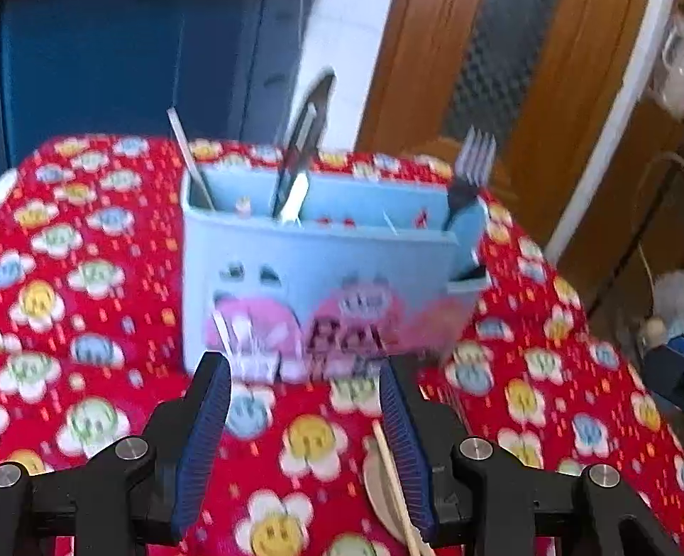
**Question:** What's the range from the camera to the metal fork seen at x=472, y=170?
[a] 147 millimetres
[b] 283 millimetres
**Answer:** b

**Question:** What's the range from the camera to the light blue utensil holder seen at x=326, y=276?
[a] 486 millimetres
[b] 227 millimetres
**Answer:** b

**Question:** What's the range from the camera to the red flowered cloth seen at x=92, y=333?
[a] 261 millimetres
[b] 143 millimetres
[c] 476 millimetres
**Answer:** a

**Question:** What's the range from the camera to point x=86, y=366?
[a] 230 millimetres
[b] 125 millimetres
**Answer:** a

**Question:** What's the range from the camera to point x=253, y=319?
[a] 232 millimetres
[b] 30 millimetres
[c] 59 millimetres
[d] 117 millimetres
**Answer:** a

